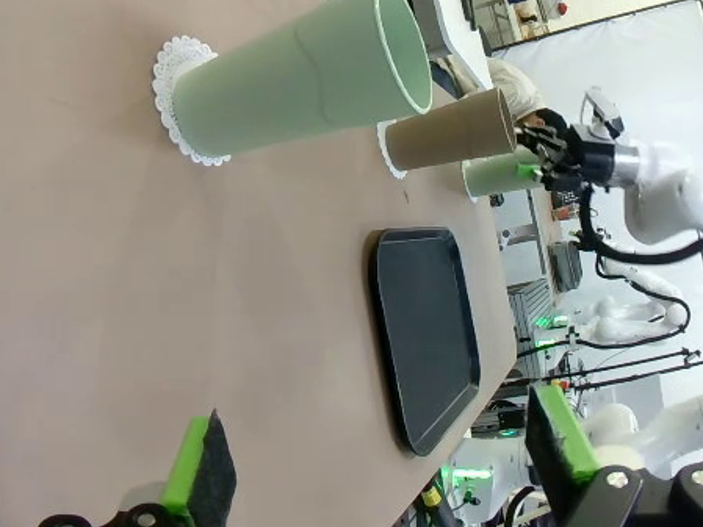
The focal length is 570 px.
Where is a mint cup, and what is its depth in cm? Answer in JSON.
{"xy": [348, 66], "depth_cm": 30.6}
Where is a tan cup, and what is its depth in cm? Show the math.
Pixel: (468, 129)
Opposite edges: (387, 146), (510, 118)
Apparent size = sqrt((510 - 387)**2 + (146 - 118)**2) = 126 px
True size ~ 16.2 cm
Distance = focal length * true size / apparent size = 570 * 16.2 / 126 = 73.3 cm
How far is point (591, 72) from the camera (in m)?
3.500
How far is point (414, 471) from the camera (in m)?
0.591
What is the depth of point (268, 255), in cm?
43.5
